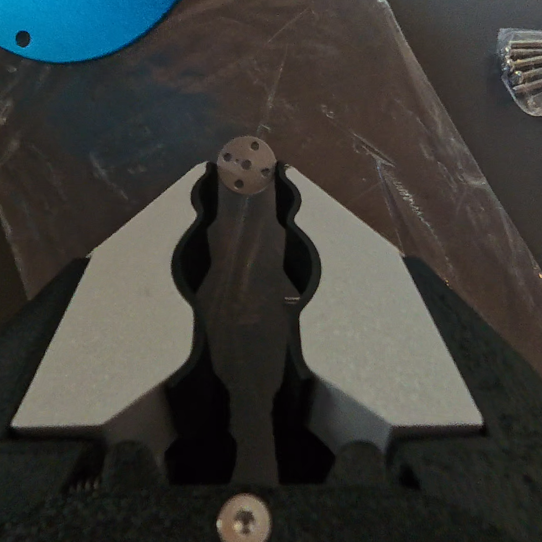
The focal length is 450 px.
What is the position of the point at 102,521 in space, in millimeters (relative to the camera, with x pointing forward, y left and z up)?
(53, 19, -27)

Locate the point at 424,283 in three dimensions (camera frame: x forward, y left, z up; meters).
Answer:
(0.090, -0.030, -0.002)

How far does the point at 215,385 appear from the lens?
0.161 m

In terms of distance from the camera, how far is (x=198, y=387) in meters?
0.079

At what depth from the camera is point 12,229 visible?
0.161 metres

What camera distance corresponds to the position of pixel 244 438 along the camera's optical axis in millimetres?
161

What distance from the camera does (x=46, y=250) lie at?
16.1cm

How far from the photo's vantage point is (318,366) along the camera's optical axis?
0.244 ft

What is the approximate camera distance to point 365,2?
0.588 ft

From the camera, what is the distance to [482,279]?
172 mm

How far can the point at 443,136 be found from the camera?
0.578 ft

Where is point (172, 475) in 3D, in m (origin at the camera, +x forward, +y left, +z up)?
(0.158, 0.034, -0.067)
